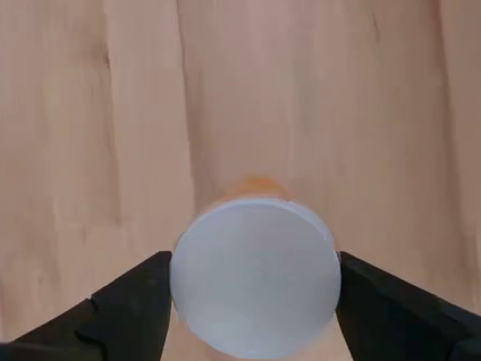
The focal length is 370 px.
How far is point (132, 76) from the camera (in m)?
0.222
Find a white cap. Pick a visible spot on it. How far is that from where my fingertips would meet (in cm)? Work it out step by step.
Where the fingertips would meet: pixel (256, 265), depth ≈ 10.9 cm
White cap: pixel (254, 262), depth ≈ 9.8 cm
Ahead = object depth - fingertip depth = 9.8 - 10.9 = -1.1 cm
Right of the fingertips ≈ -0.2 cm
Down from the fingertips ≈ -0.3 cm
Straight-line distance = √(ahead² + right² + down²) = √((-1.1)² + (-0.2)² + (-0.3)²) = 1.2 cm
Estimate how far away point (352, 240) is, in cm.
19.7
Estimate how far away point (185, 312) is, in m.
0.100
